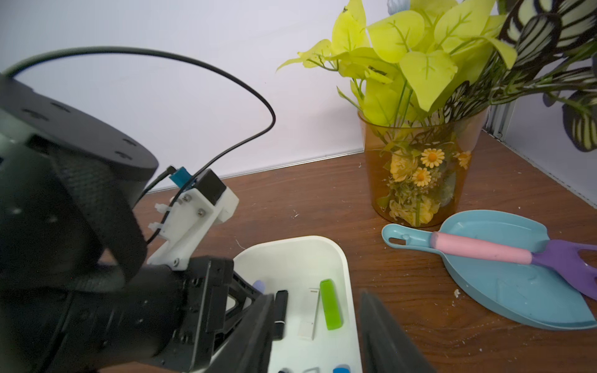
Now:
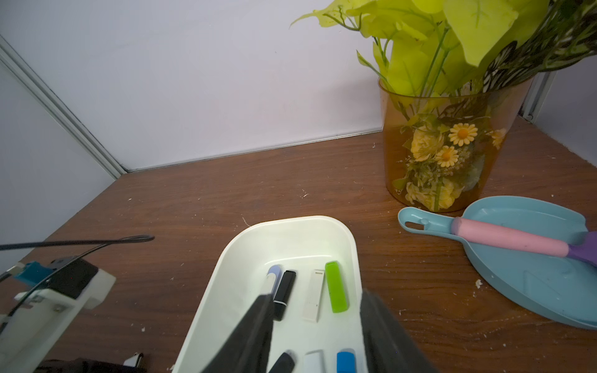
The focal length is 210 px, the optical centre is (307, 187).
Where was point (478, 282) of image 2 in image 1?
[457, 291]
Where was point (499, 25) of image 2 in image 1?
[444, 77]
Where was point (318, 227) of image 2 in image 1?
[311, 246]
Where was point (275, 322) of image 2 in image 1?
[274, 341]
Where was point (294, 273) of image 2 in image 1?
[289, 293]
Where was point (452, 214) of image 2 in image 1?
[431, 229]
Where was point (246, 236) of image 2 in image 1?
[241, 258]
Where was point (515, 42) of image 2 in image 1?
[467, 81]
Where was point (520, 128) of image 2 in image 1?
[490, 146]
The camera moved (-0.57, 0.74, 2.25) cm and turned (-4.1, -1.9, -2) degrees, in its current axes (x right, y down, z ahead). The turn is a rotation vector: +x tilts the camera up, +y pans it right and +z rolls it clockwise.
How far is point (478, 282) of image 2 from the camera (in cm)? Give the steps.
Same point in image 1: (457, 291)
Lens distortion: small, but non-square pixels can throw off triangulation
Depth ≈ 23.6 cm
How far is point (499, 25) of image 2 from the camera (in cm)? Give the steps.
Same point in image 1: (444, 77)
Lens distortion: small, but non-square pixels can throw off triangulation
Depth ≈ 12.8 cm
